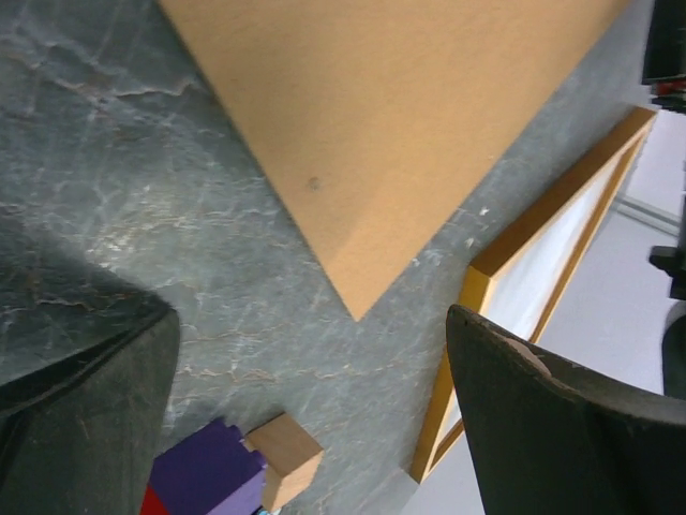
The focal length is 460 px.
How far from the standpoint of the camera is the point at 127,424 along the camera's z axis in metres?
0.104

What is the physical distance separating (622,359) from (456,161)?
751 mm

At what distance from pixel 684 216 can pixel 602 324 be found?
599 mm

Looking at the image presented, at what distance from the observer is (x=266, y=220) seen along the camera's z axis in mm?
159

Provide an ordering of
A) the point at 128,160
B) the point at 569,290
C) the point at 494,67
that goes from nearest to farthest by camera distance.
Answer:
the point at 128,160 → the point at 494,67 → the point at 569,290

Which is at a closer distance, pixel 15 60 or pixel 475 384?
pixel 15 60

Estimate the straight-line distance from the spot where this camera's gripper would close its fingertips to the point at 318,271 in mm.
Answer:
54

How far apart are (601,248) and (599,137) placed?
501 mm

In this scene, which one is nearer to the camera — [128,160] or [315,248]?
[128,160]

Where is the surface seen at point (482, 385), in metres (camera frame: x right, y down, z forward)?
(0.035, 0.032, 0.117)

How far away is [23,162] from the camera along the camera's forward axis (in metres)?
0.092

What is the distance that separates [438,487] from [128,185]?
0.871 m

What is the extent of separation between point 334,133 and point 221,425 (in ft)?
0.433

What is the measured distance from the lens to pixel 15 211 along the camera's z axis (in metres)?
0.096

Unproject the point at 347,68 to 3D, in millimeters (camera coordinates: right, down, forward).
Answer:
(1, -61, 149)

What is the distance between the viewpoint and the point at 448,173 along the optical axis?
246mm

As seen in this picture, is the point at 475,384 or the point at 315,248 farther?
the point at 315,248

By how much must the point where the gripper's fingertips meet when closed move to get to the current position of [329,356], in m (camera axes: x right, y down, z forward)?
(0.003, 0.036, 0.107)

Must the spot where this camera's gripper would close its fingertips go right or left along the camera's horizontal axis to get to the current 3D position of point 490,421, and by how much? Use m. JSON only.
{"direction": "right", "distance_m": 0.046}

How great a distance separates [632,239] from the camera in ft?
2.915

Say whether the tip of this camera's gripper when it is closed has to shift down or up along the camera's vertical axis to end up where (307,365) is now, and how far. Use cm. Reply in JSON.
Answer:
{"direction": "down", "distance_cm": 3.7}

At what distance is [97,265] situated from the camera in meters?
0.117

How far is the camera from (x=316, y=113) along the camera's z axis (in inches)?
5.88

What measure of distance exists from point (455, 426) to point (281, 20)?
0.679m

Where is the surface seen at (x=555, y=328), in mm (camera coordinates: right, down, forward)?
(389, 131, 871)

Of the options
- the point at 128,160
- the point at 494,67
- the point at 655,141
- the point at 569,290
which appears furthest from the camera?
the point at 569,290

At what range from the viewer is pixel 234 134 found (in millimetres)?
130
